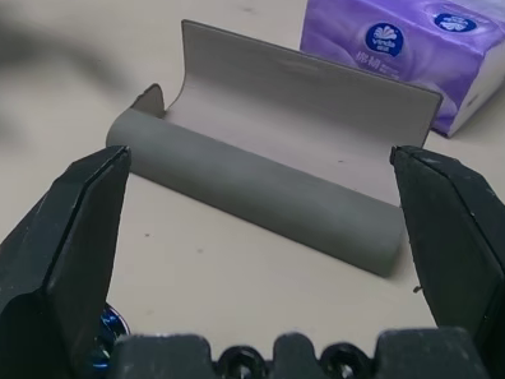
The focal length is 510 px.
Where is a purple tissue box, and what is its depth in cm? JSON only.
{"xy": [375, 24], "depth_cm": 31.8}
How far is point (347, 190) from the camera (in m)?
0.230
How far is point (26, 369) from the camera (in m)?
0.076
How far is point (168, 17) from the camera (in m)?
0.426
